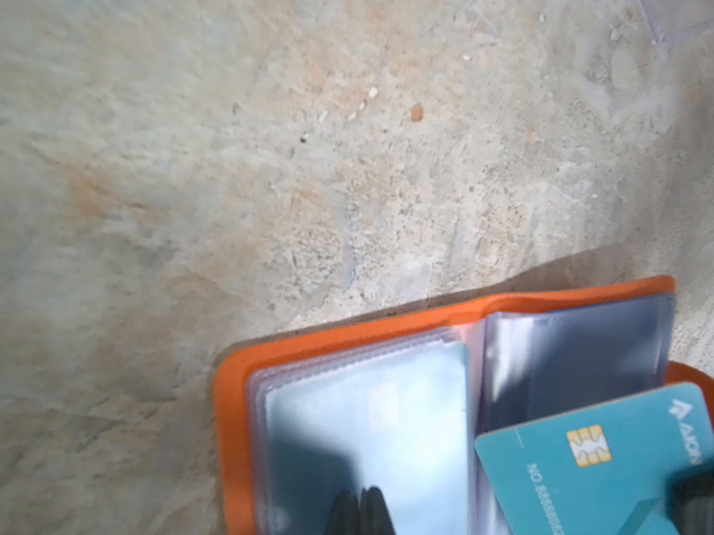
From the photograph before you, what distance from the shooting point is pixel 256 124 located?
8.0 centimetres

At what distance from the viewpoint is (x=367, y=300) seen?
0.322 feet

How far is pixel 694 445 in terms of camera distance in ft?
0.323

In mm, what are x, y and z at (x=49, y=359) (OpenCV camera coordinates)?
(-52, 15, 69)

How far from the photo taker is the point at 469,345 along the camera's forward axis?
0.358 ft

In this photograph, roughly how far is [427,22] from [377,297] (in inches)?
2.37

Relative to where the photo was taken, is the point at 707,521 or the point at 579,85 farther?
the point at 579,85

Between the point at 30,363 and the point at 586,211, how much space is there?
0.148 metres

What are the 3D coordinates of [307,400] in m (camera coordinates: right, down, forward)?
(-0.011, 0.027, 0.089)

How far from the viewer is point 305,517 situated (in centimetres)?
9.3

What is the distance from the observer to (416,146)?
0.321ft

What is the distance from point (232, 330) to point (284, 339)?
1.1 cm

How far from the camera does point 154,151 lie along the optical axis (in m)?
0.072

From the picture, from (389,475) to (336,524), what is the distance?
2.4cm

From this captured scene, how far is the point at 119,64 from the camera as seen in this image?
0.068 metres

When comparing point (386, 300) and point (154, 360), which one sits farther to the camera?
point (386, 300)

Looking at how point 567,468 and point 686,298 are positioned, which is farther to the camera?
point 686,298
